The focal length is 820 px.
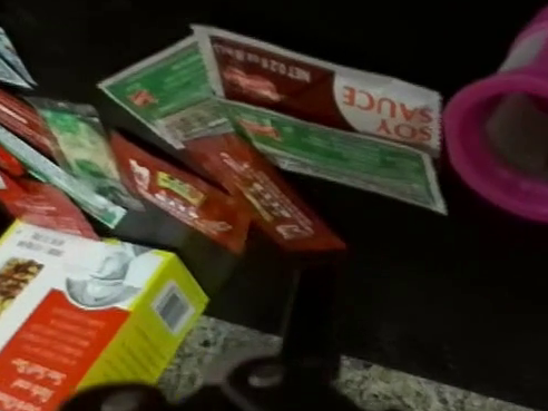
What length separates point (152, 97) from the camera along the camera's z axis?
371mm

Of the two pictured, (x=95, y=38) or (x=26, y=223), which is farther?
(x=26, y=223)

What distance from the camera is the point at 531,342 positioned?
37.1 centimetres

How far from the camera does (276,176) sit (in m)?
0.37

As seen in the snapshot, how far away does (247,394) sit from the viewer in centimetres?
11.2

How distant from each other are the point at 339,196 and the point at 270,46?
8.3 centimetres

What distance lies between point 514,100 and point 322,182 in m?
0.14

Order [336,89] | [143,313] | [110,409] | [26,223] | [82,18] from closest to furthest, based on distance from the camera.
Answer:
[110,409], [336,89], [82,18], [143,313], [26,223]

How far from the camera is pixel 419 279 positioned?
0.38 m

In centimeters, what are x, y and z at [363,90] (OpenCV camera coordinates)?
(3.3, -4.2, 29.7)

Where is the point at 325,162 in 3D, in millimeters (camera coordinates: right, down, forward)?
(22, -18, 344)

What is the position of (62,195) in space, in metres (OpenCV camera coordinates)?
(-0.119, -0.006, 0.498)

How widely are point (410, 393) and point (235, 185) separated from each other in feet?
0.65

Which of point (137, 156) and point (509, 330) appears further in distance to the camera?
point (137, 156)

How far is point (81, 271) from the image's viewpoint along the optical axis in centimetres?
50.8

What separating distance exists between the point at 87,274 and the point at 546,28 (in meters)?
0.35

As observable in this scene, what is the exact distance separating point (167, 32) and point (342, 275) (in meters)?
0.15

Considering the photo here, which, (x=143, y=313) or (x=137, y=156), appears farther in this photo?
(x=143, y=313)

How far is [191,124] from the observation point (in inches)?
14.70

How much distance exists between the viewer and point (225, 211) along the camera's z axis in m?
0.42

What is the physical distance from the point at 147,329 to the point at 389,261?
166 millimetres

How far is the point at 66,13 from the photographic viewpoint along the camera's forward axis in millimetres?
355

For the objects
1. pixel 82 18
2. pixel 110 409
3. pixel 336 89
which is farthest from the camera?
pixel 82 18
